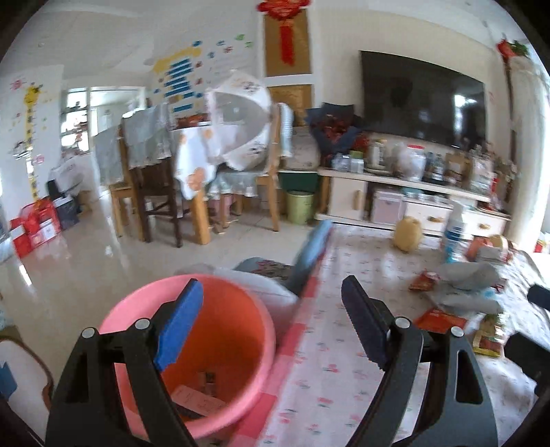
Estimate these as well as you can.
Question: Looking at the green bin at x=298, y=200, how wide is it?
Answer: About 19.8 centimeters

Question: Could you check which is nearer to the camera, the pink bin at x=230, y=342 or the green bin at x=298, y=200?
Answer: The pink bin

